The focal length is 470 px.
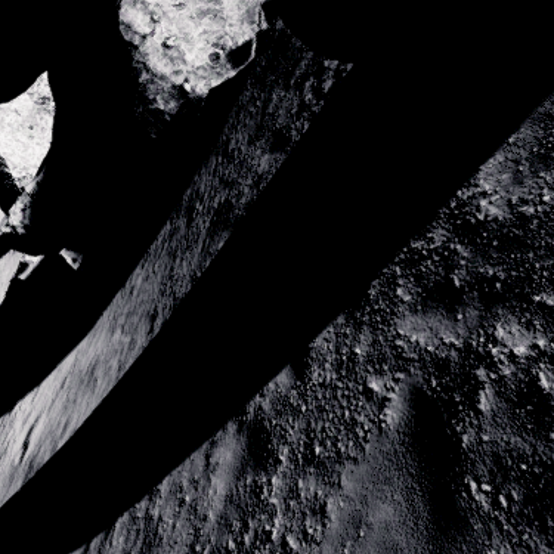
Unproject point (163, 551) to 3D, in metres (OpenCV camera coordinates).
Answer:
(-1.51, 3.64, 5.93)

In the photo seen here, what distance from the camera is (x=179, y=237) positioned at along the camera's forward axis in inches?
565

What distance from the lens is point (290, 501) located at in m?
4.61

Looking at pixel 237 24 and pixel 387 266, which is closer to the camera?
pixel 387 266

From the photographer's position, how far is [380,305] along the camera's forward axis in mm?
5199

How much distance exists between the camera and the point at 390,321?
492cm

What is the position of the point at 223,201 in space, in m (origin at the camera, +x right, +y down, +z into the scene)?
(-1.45, -1.94, 12.33)

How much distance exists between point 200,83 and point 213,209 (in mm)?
4307

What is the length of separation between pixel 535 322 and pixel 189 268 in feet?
30.6

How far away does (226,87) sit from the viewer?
48.3 feet

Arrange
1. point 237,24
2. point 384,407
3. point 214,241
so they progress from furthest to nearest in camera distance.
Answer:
point 237,24 → point 214,241 → point 384,407

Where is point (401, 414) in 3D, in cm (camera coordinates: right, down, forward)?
(101, 116, 410)

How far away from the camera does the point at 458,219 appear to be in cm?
490

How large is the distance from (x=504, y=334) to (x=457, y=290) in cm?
72

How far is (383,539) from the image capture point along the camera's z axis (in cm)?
354

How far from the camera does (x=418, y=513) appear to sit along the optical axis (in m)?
3.44

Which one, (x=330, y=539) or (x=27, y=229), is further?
(x=27, y=229)

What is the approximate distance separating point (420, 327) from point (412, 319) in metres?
0.15

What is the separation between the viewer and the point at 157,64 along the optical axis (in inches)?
561

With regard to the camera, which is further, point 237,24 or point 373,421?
point 237,24

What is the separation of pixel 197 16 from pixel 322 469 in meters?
14.2

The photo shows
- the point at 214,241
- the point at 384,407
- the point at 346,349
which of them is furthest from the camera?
the point at 214,241

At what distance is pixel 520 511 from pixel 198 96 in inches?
547
